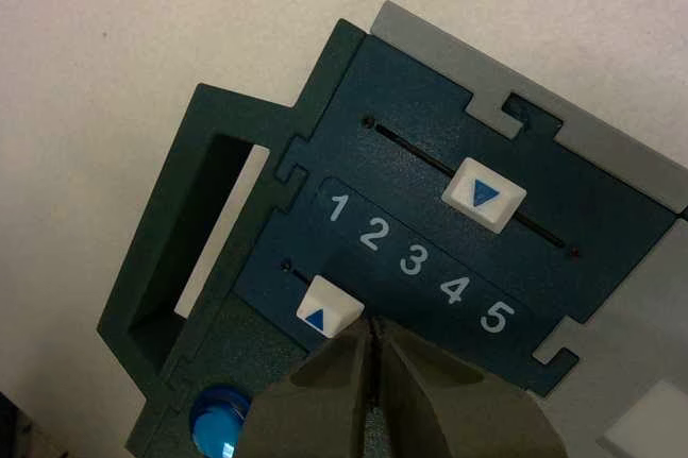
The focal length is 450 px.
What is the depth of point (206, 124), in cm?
15.6
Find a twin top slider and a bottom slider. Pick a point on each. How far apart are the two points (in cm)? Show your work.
Twin top slider: pixel (484, 193), depth ≈ 11.4 cm
Bottom slider: pixel (331, 306), depth ≈ 14.2 cm
Difference across the image ≈ 5.1 cm
Depth difference = 14.2 − 11.4 = 2.8 cm
Distance = √(difference across the image² + depth difference²) = √(5.1² + 2.8²) = 5.8 cm
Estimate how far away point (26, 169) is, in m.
0.310
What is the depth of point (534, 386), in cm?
13.3
